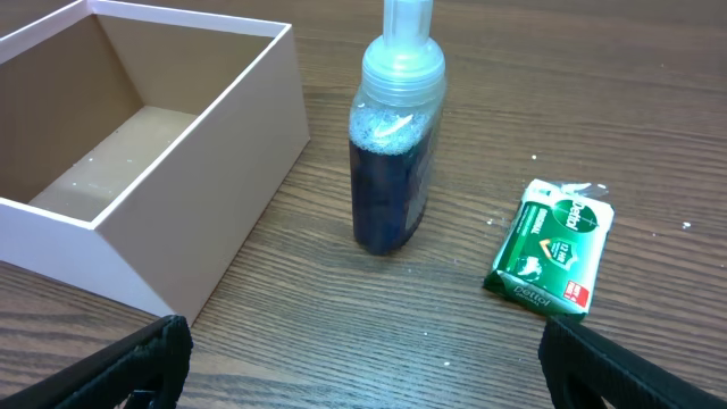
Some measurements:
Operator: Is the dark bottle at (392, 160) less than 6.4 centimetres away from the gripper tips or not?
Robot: No
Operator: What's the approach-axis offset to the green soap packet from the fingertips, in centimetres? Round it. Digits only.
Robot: 12
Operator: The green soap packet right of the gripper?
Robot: Yes
